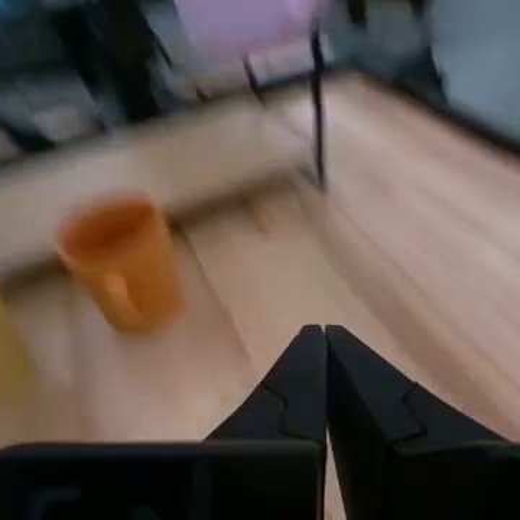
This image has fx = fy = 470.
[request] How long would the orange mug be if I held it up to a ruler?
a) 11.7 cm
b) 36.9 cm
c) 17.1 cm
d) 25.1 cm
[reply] a
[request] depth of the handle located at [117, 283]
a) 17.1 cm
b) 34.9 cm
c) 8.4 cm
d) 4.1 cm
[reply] b
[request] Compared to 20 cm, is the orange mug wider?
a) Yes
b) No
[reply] b
